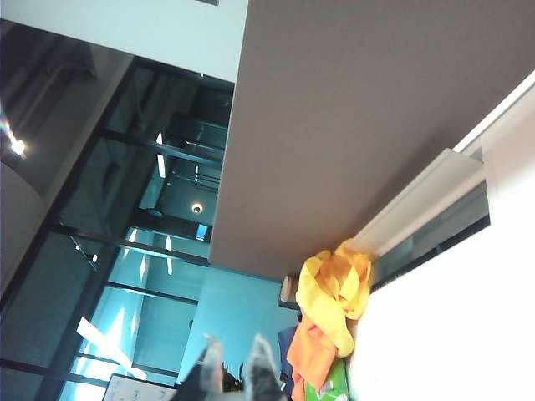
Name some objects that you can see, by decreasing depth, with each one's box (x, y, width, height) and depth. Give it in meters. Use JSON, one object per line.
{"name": "yellow cloth", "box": [296, 240, 75, 118], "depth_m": 0.825}
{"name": "orange cloth", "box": [287, 312, 50, 89], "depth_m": 0.811}

